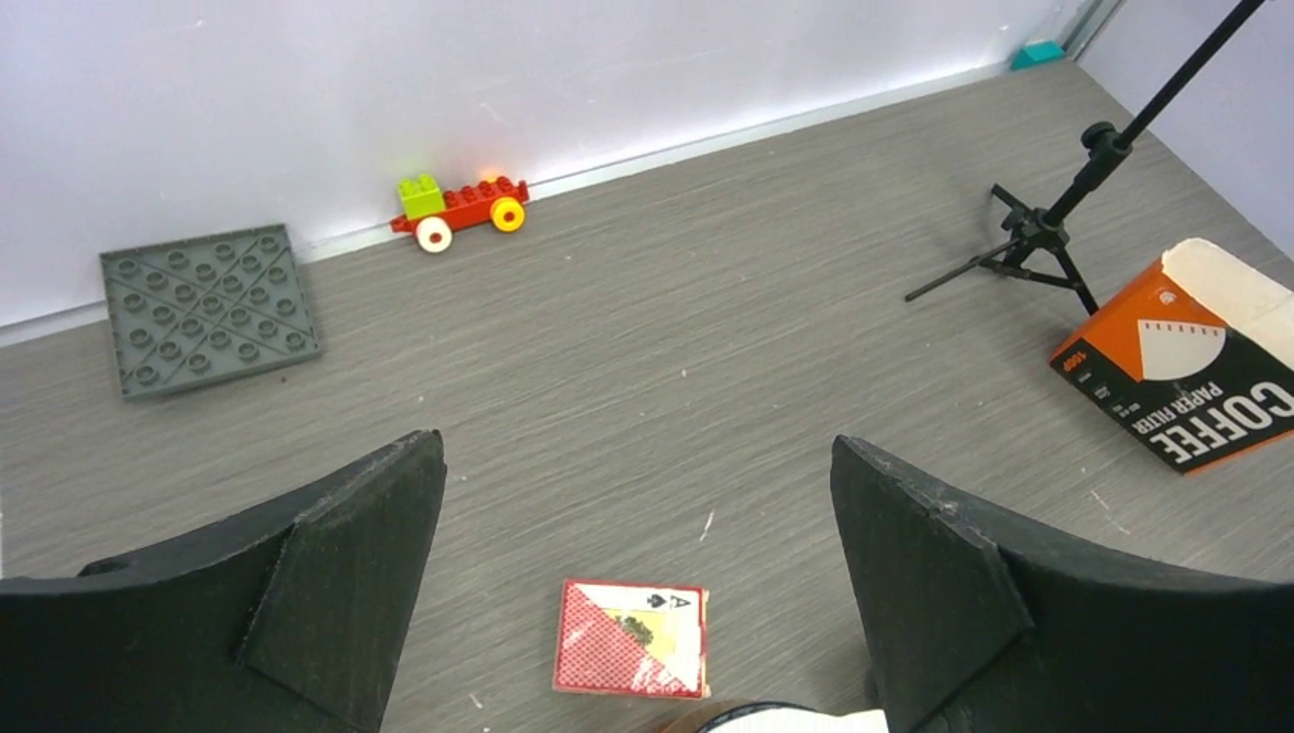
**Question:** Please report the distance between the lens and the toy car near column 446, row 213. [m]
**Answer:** 0.553

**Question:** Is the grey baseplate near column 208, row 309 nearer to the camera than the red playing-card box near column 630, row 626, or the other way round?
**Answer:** red playing-card box

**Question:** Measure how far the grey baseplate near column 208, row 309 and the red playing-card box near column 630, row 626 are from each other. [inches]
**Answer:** 15.3

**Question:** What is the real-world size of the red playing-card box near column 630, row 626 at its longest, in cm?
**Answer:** 9.1

